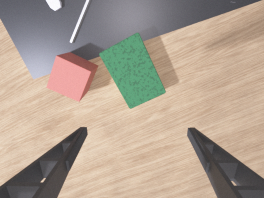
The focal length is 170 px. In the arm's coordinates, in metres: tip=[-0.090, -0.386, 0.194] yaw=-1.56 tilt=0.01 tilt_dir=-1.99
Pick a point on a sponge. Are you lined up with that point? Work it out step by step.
Sponge: at (132, 71)
Where the gripper would land: (136, 83)
Gap right in the image ≈ -0.005 m
Gap up in the image ≈ 0.019 m
Image right, in the arm's axes = (cos(yaw), sin(yaw)) = (cos(-1.56), sin(-1.56)) = (0.011, -1.000)
Image up, in the arm's axes = (-sin(yaw), cos(yaw)) = (1.000, 0.011)
Move = gap right * image right + gap up * image up = -0.005 * (0.011, -1.000) + 0.019 * (1.000, 0.011) = (0.019, 0.005) m
Goal = tip + move = (-0.090, -0.386) + (0.019, 0.005) = (-0.071, -0.381) m
Distance to move = sqrt(0.019^2 + 0.005^2) = 0.01965 m
Lined up (within 0.02 m)? 0.01965 < 0.02, so yes
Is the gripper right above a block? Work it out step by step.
Block: at (72, 76)
Where the gripper would land: (136, 83)
Gap right in the image ≈ -0.091 m
Gap up in the image ≈ 0.016 m
Image right, in the arm's axes = (cos(yaw), sin(yaw)) = (cos(-1.56), sin(-1.56)) = (0.011, -1.000)
Image up, in the arm's axes = (-sin(yaw), cos(yaw)) = (1.000, 0.011)
Move = gap right * image right + gap up * image up = -0.091 * (0.011, -1.000) + 0.016 * (1.000, 0.011) = (0.015, 0.091) m
Goal = tip + move = (-0.090, -0.386) + (0.015, 0.091) = (-0.075, -0.295) m
Distance to move = sqrt(0.015^2 + 0.091^2) = 0.092 m
Lined up (within 0.02 m)? 0.092 >= 0.02, so no
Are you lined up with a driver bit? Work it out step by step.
Driver bit: at (79, 21)
Where the gripper would land: (136, 83)
Gap right in the image ≈ -0.085 m
Gap up in the image ≈ 0.089 m
Image right, in the arm's axes = (cos(yaw), sin(yaw)) = (cos(-1.56), sin(-1.56)) = (0.011, -1.000)
Image up, in the arm's axes = (-sin(yaw), cos(yaw)) = (1.000, 0.011)
Move = gap right * image right + gap up * image up = -0.085 * (0.011, -1.000) + 0.089 * (1.000, 0.011) = (0.088, 0.086) m
Goal = tip + move = (-0.090, -0.386) + (0.088, 0.086) = (-0.002, -0.300) m
Distance to move = sqrt(0.088^2 + 0.086^2) = 0.123 m
Lined up (within 0.02 m)? 0.123 >= 0.02, so no
